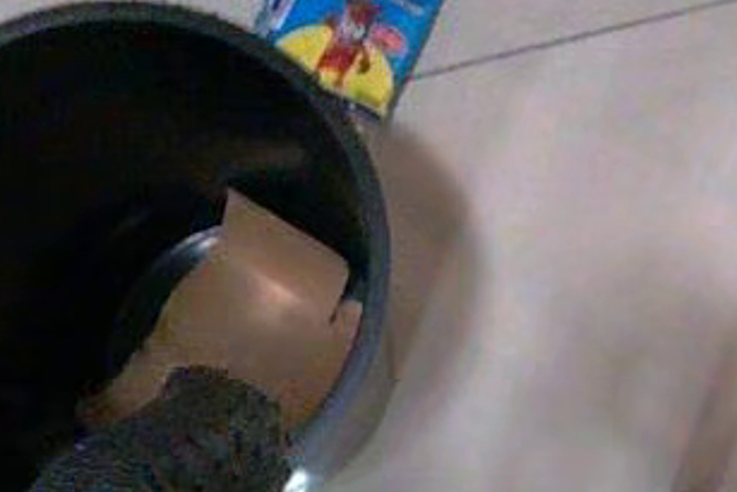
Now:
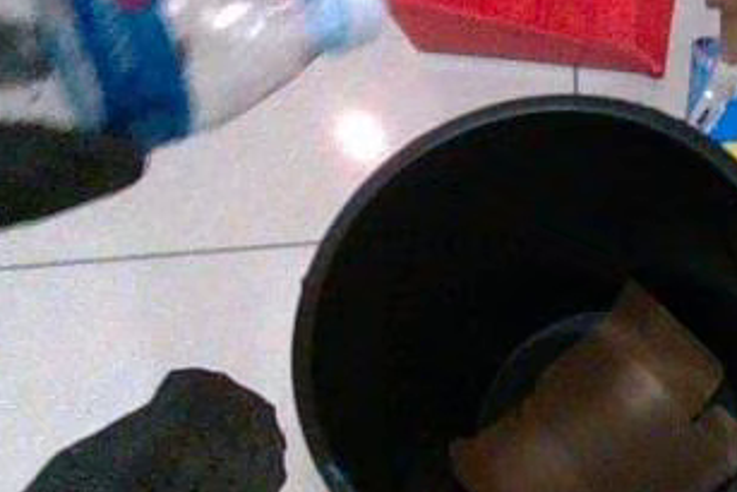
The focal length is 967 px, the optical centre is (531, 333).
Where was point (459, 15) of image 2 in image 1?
out of view
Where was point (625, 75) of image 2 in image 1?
out of view
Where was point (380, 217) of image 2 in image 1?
out of view
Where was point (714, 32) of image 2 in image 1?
out of view
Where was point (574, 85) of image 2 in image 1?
out of view
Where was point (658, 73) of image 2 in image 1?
out of view
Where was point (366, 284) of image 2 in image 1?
out of view
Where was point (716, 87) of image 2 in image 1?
out of view
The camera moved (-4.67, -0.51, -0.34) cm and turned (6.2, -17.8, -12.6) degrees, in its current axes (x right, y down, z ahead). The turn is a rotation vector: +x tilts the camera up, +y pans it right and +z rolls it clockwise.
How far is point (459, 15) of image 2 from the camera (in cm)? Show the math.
Same point in image 1: out of view, so can't triangulate
Estimated depth ~ 77.0 cm
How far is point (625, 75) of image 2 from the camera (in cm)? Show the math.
Same point in image 1: out of view, so can't triangulate
Estimated depth ~ 80.4 cm
